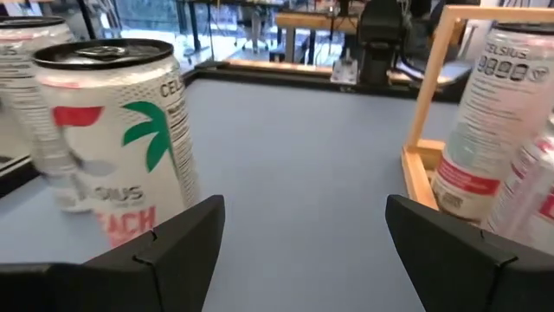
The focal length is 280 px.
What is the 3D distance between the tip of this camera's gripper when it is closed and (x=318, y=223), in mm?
151

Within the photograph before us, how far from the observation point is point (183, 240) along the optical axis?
7.2cm

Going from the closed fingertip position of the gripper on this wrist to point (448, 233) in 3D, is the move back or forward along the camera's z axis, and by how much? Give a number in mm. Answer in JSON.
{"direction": "back", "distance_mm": 38}

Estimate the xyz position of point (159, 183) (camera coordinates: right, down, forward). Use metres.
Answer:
(-0.070, 0.015, 0.164)

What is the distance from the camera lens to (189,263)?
7.5cm

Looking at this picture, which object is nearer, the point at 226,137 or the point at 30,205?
the point at 30,205

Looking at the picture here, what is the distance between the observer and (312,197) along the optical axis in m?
0.284

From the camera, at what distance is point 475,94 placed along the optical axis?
217 millimetres

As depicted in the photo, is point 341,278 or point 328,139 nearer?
point 341,278

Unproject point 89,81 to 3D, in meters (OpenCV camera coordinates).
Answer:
(-0.086, -0.035, 0.126)

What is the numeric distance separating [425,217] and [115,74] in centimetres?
14.0

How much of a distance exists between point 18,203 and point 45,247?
0.076 meters

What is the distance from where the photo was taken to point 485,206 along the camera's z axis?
23.6cm

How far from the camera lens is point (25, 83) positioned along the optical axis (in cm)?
19.1

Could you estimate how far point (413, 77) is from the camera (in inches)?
23.58

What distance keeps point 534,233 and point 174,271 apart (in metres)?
0.173

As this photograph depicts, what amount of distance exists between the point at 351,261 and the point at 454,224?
0.155m

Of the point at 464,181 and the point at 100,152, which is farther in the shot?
the point at 464,181

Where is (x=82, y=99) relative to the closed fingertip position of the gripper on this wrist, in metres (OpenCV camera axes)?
(-0.100, -0.046, 0.017)

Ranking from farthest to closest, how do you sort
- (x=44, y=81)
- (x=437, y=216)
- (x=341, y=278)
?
(x=341, y=278), (x=44, y=81), (x=437, y=216)

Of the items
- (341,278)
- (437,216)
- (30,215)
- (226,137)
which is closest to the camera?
(437,216)

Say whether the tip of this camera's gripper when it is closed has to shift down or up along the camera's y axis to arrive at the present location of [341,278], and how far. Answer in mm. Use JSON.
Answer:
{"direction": "down", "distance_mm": 69}

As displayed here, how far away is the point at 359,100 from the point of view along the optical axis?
0.534 meters

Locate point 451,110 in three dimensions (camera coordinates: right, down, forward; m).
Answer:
(0.318, -0.088, 0.514)

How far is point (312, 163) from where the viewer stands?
33.8cm

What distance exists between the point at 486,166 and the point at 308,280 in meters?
0.170

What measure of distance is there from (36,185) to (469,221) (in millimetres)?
416
